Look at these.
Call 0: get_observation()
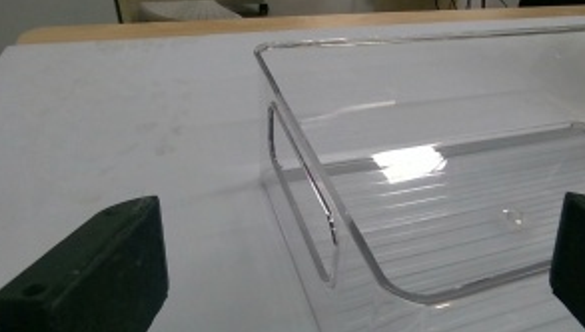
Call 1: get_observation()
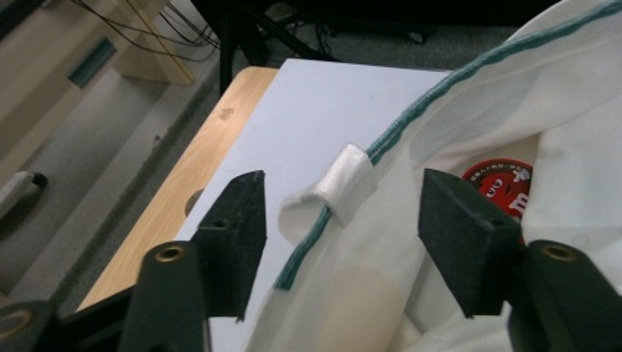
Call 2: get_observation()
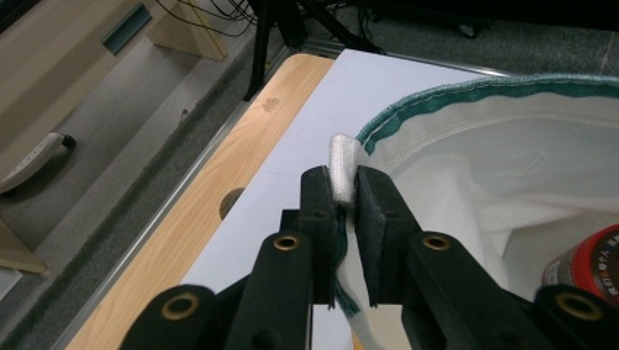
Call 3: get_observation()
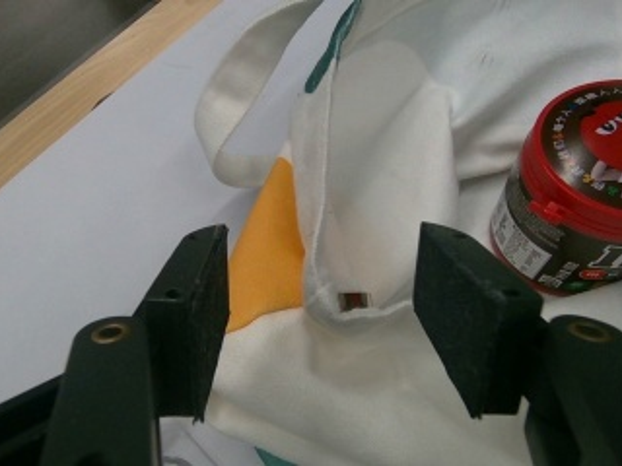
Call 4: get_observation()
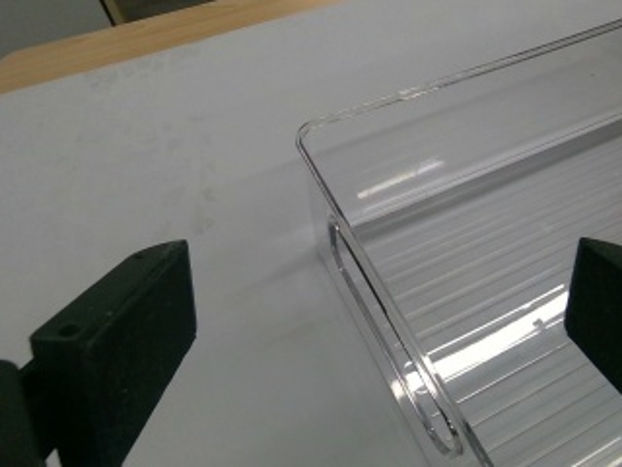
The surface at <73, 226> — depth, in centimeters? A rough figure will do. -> 24
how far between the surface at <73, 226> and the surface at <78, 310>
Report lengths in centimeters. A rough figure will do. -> 20
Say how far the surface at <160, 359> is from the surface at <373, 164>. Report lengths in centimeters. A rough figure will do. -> 20
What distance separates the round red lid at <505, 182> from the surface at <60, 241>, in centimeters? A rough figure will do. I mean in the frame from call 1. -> 159
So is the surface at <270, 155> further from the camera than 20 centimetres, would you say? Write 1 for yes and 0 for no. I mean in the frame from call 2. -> 1
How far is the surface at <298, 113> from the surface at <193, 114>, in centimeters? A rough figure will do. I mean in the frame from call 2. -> 112
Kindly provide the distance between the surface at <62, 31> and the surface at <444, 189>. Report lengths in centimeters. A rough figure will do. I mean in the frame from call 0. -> 41
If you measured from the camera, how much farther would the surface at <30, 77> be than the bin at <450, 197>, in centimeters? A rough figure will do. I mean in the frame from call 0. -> 9
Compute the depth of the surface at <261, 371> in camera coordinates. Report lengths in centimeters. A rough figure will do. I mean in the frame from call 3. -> 13
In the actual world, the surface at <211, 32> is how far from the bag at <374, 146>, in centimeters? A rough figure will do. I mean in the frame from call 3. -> 21
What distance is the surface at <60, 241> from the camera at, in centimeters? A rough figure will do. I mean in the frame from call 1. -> 128
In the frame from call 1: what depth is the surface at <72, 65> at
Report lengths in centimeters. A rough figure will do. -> 112
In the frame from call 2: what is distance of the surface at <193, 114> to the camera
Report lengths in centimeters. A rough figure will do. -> 138
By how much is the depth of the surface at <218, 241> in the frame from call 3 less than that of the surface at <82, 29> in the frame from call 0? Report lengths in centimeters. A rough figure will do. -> 37
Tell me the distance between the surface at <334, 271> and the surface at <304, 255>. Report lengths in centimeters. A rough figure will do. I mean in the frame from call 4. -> 2
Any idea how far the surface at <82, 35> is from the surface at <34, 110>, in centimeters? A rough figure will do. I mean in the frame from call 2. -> 29
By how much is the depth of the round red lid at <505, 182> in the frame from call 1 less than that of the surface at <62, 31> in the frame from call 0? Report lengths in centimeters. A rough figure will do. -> 23
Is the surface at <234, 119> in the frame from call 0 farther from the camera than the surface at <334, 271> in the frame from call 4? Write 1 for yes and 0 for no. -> 1
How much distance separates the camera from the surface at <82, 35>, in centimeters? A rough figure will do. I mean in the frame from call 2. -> 104
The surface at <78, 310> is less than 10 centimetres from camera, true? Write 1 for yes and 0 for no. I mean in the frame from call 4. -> 1
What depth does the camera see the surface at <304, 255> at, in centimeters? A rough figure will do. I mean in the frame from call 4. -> 22
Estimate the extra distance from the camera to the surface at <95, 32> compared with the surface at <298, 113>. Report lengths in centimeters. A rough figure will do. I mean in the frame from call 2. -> 67
